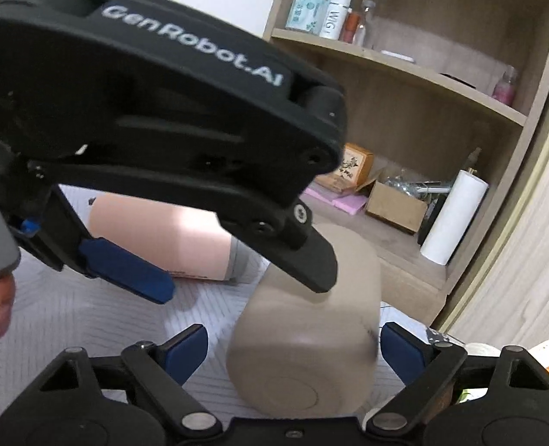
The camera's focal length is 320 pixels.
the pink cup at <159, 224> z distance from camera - 0.207 meters
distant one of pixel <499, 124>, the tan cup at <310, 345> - pixel <499, 124>
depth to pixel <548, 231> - 0.324 meters
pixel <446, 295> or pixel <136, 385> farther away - pixel <446, 295>
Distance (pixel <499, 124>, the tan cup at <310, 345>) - 0.661 meters
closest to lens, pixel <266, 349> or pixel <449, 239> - pixel <266, 349>
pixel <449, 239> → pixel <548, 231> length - 0.211 meters
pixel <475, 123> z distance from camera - 0.608 meters
